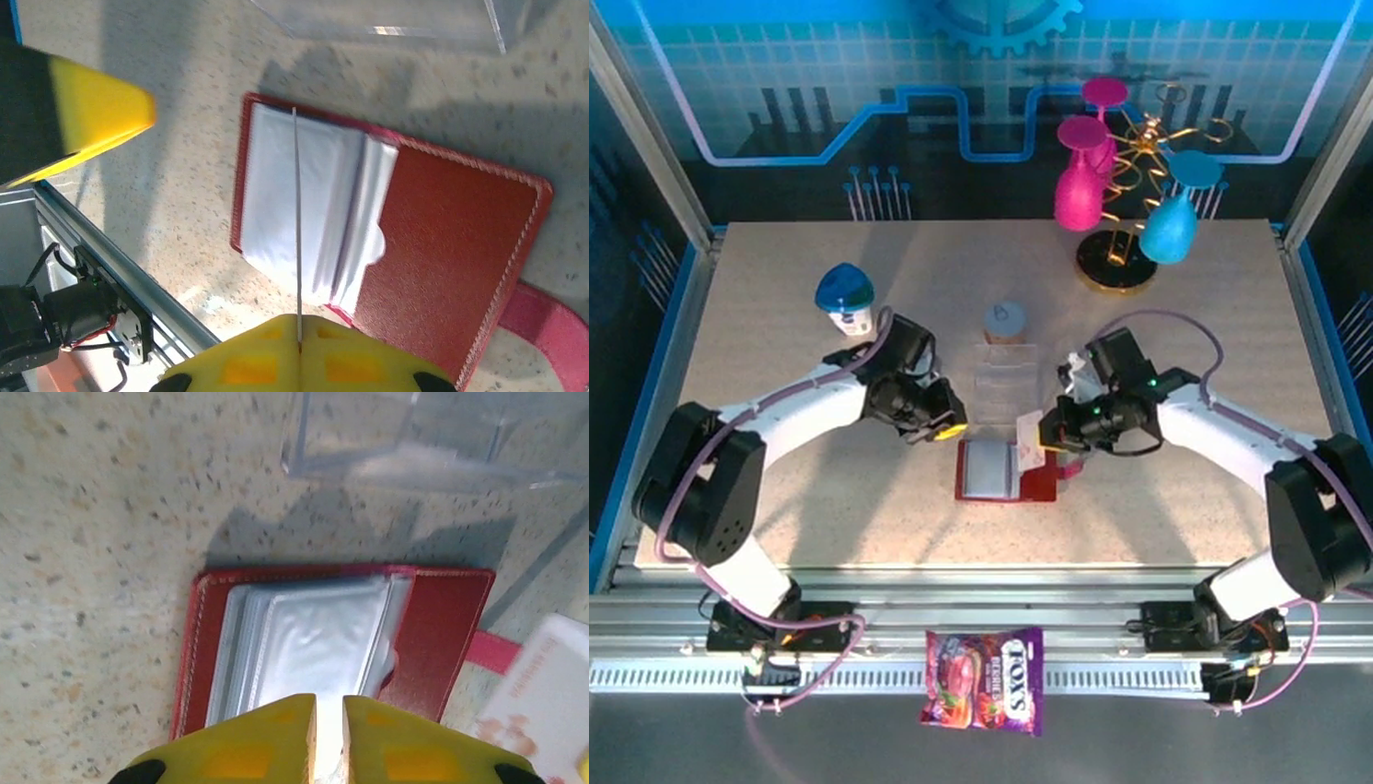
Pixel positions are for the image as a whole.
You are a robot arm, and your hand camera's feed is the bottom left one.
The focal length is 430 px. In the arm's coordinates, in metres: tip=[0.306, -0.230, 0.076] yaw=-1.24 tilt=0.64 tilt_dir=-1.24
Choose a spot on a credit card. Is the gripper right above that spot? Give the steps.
Credit card: at (562, 693)
Going straight down, the gripper lands at: (217, 598)
Offset right in the image ≈ 0.093 m
Offset up in the image ≈ -0.037 m
Image right, in the arm's axes = (cos(yaw), sin(yaw)) = (cos(-1.24), sin(-1.24)) = (0.325, -0.946)
Image up, in the arm's axes = (-sin(yaw), cos(yaw)) = (0.946, 0.325)
Move = offset right × image right + offset up × image up = 0.093 × (0.325, -0.946) + (-0.037) × (0.946, 0.325) = (-0.005, -0.100) m
Goal = tip + move = (0.306, -0.230) + (-0.005, -0.100) = (0.301, -0.330) m
Length of the move = √((-0.005)² + (-0.100)²) = 0.100 m
Lined up (within 0.02 m)? 0.100 ≥ 0.02, so no
